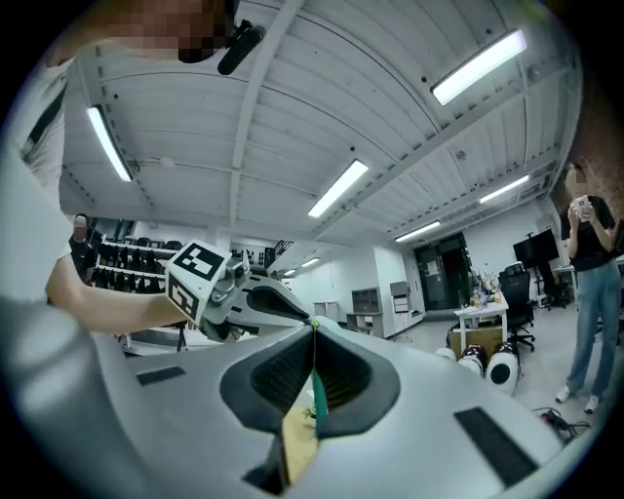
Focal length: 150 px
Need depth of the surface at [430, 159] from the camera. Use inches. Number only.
65.8
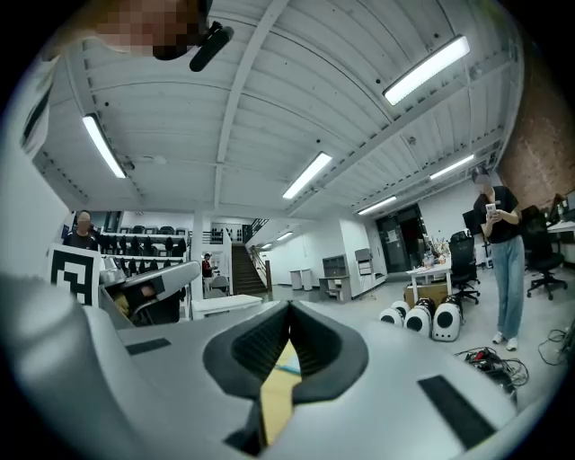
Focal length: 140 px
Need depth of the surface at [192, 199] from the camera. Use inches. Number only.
113.9
